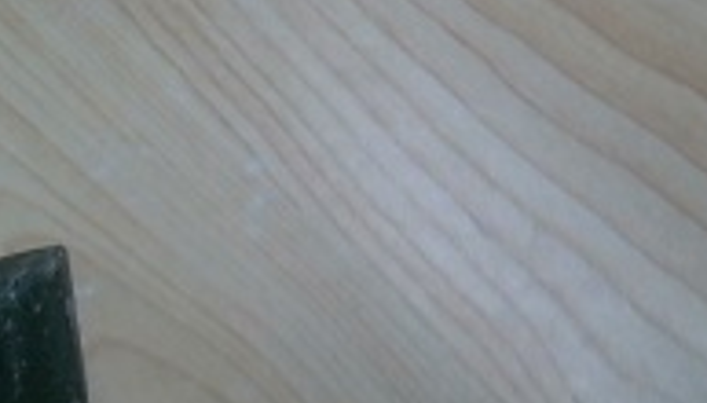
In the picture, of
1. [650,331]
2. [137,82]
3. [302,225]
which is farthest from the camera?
[137,82]

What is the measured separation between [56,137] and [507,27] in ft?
0.313

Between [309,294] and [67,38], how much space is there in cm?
8.7

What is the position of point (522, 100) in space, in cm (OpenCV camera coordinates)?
(3.2, -1.9, 15.2)

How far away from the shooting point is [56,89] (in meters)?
0.176

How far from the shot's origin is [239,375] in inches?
5.38

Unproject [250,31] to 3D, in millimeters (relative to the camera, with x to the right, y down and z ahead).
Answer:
(-22, -36, 174)

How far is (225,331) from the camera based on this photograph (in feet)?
0.463

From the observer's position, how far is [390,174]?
0.150m

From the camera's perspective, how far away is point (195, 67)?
0.172 m

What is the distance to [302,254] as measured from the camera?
145mm

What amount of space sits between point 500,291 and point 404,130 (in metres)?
0.038

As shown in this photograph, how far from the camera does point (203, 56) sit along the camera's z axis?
6.80 inches

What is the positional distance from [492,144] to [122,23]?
89mm

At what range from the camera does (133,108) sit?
0.556ft

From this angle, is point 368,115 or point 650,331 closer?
point 650,331

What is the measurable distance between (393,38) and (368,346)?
0.216 feet

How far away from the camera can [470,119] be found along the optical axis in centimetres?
15.2

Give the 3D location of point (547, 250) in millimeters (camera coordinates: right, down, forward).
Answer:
(34, 9, 136)

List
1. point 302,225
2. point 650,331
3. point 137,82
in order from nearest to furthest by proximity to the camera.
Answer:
point 650,331 → point 302,225 → point 137,82

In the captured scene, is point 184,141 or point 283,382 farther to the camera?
point 184,141

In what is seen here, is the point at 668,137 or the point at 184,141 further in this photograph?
the point at 184,141

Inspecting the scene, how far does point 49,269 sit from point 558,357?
0.079m
